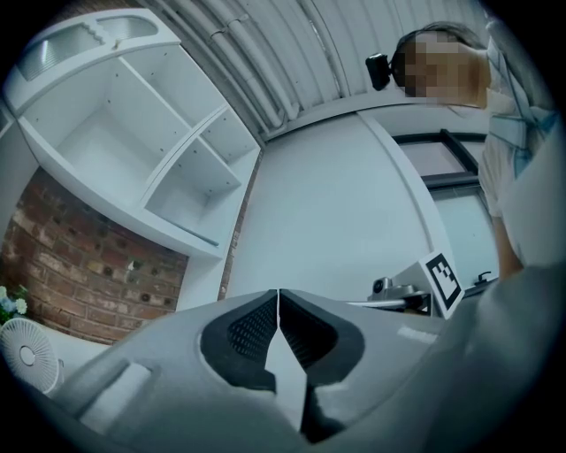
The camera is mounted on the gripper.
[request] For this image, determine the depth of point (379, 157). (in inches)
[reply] 27.9
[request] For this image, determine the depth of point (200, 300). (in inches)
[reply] 15.3
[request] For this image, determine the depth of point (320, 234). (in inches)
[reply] 26.1
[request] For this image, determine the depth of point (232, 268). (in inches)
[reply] 32.0
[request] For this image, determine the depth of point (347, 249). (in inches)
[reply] 22.4
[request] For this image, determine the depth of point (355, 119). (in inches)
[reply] 39.9
